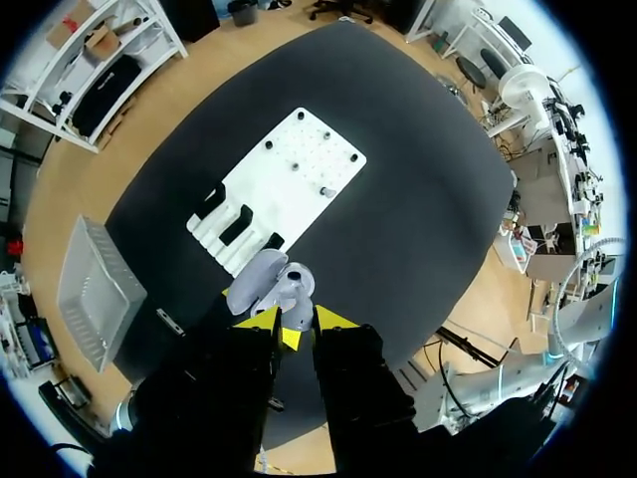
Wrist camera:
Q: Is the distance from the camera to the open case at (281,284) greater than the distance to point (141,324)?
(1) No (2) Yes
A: 1
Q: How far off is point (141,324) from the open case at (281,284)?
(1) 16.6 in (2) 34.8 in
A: 1
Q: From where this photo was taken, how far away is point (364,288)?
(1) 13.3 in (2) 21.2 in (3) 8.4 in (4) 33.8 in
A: 1
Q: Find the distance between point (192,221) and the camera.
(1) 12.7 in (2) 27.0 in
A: 1
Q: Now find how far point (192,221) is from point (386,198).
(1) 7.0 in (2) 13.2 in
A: 2
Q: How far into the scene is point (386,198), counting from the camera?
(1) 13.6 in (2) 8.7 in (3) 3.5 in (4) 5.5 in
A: 1
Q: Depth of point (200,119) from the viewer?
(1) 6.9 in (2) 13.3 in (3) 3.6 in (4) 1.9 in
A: 2
